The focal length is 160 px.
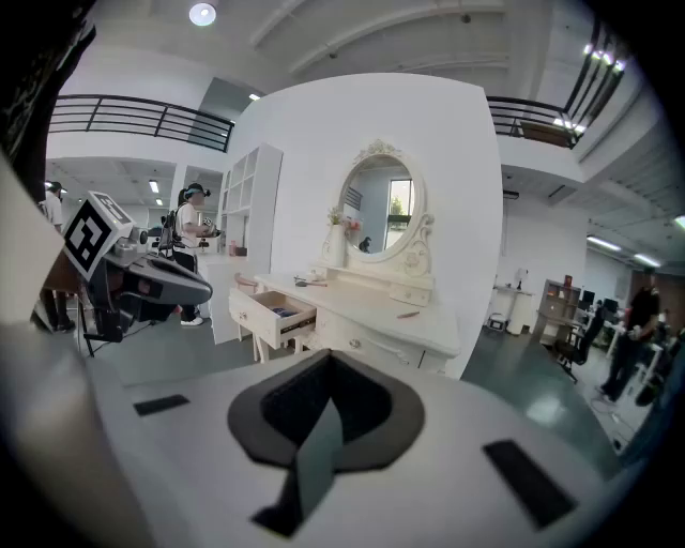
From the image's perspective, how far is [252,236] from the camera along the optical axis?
134.5cm

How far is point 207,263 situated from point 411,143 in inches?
63.95

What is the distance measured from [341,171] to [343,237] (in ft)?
1.58

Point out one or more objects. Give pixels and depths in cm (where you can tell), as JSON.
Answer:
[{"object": "drawer", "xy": [280, 313]}, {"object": "pen", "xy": [408, 315], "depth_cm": 51.7}]

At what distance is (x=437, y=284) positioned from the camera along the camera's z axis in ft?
2.33

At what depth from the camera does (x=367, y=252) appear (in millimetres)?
935

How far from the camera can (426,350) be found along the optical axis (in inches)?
15.12

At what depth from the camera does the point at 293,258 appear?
1332 millimetres

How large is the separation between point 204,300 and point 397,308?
593 mm

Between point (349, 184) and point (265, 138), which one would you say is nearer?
point (349, 184)

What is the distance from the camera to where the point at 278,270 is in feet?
4.86

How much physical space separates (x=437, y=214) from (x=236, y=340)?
184.7 centimetres

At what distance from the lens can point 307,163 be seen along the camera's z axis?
1163mm

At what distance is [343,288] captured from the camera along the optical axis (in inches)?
31.87

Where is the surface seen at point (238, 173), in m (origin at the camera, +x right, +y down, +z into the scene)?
(-1.122, -1.168, 1.546)

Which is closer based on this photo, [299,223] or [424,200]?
[424,200]

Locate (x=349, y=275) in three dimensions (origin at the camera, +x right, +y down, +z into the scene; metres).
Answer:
(0.091, 0.011, 0.971)

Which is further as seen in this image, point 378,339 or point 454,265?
point 454,265
